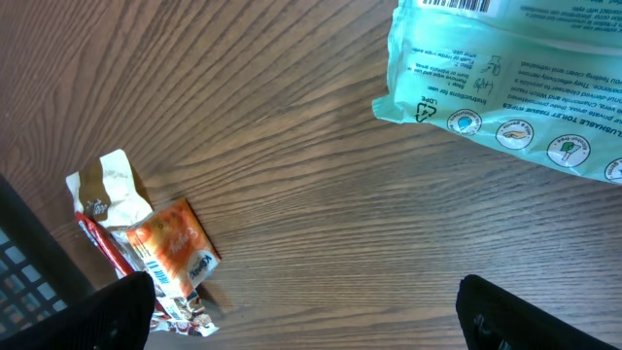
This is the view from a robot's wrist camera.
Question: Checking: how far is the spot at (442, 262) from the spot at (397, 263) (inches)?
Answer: roughly 1.1 in

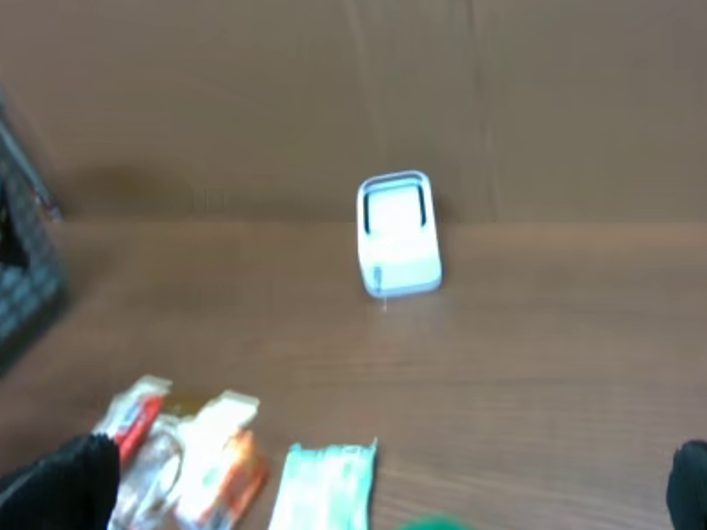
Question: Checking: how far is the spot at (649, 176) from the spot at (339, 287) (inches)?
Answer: roughly 15.1 in

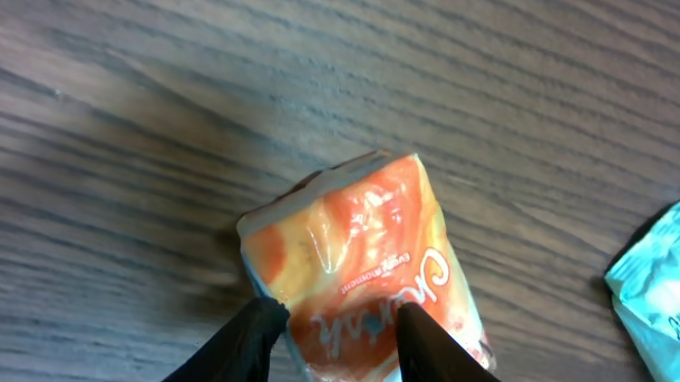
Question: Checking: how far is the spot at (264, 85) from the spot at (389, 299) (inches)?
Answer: roughly 2.8 in

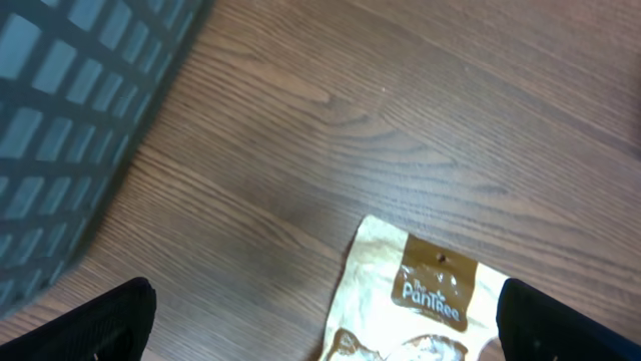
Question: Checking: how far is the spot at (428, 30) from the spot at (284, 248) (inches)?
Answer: roughly 9.6 in

